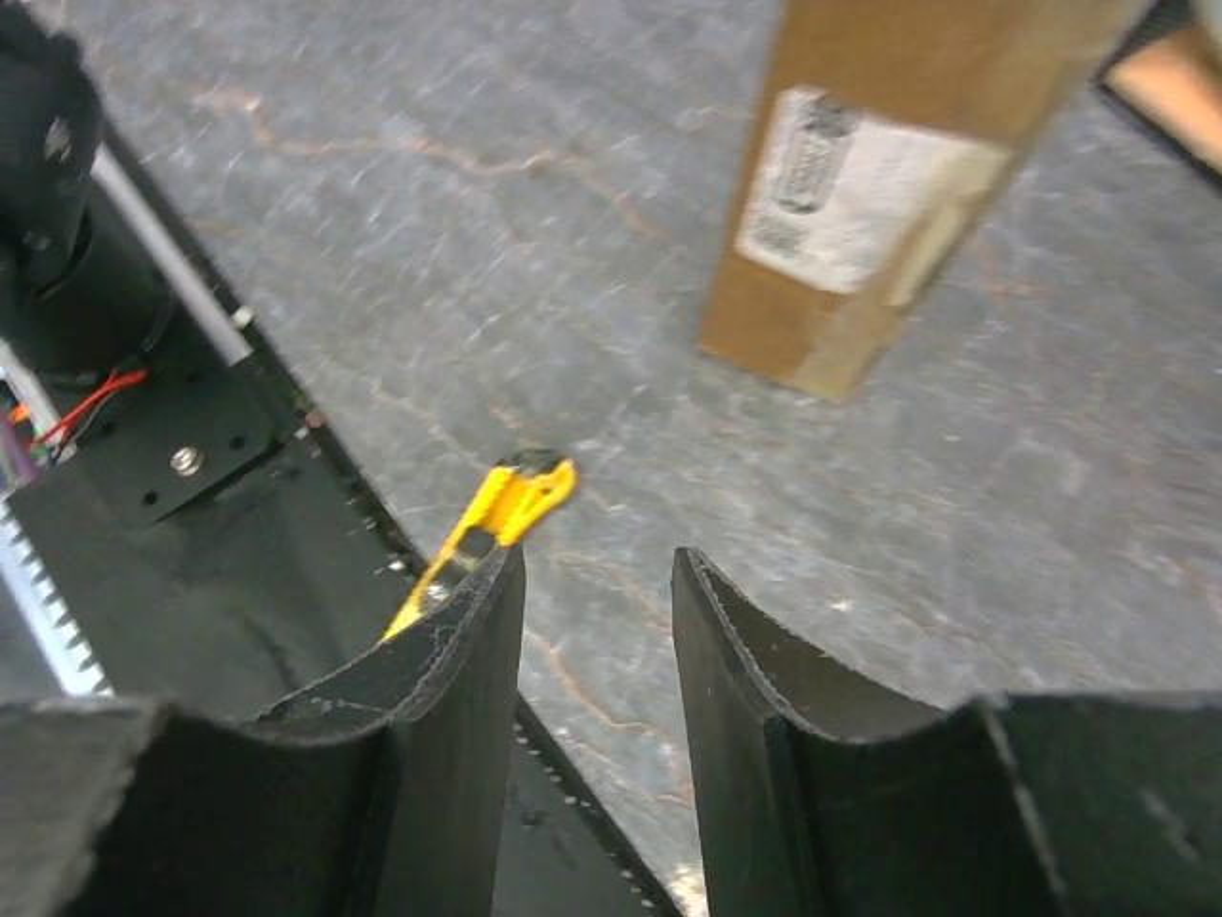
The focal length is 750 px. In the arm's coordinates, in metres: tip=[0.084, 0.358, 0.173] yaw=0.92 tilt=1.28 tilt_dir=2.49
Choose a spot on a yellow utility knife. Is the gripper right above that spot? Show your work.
Yellow utility knife: at (527, 482)
Spot straight below the gripper: (596, 676)
Offset right in the image: about -0.029 m
Offset up in the image: about 0.078 m
Image right, in the arm's axes = (cos(yaw), sin(yaw)) = (cos(0.92), sin(0.92)) = (0.606, 0.796)
Image up, in the arm's axes = (-sin(yaw), cos(yaw)) = (-0.796, 0.606)
Move = offset right * image right + offset up * image up = -0.029 * (0.606, 0.796) + 0.078 * (-0.796, 0.606) = (-0.080, 0.024) m
Target = tip + move = (0.084, 0.358) + (-0.080, 0.024) = (0.004, 0.382) m
Distance to move = sqrt((-0.080)^2 + 0.024^2) = 0.084 m
Lined up (within 0.02 m)? 0.084 >= 0.02, so no
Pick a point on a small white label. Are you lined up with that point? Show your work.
Small white label: at (842, 176)
Spot straight below the gripper: (596, 676)
Offset right in the image: about 0.074 m
Offset up in the image: about 0.128 m
Image right, in the arm's axes = (cos(yaw), sin(yaw)) = (cos(0.92), sin(0.92)) = (0.606, 0.796)
Image up, in the arm's axes = (-sin(yaw), cos(yaw)) = (-0.796, 0.606)
Move = offset right * image right + offset up * image up = 0.074 * (0.606, 0.796) + 0.128 * (-0.796, 0.606) = (-0.057, 0.136) m
Target = tip + move = (0.084, 0.358) + (-0.057, 0.136) = (0.027, 0.494) m
Distance to move = sqrt((-0.057)^2 + 0.136^2) = 0.147 m
Lined up (within 0.02 m)? 0.147 >= 0.02, so no
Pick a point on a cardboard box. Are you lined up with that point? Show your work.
Cardboard box: at (902, 109)
Spot straight below the gripper: (596, 676)
Offset right in the image: about 0.082 m
Offset up in the image: about 0.124 m
Image right, in the arm's axes = (cos(yaw), sin(yaw)) = (cos(0.92), sin(0.92)) = (0.606, 0.796)
Image up, in the arm's axes = (-sin(yaw), cos(yaw)) = (-0.796, 0.606)
Move = offset right * image right + offset up * image up = 0.082 * (0.606, 0.796) + 0.124 * (-0.796, 0.606) = (-0.049, 0.140) m
Target = tip + move = (0.084, 0.358) + (-0.049, 0.140) = (0.035, 0.498) m
Distance to move = sqrt((-0.049)^2 + 0.140^2) = 0.148 m
Lined up (within 0.02 m)? 0.148 >= 0.02, so no
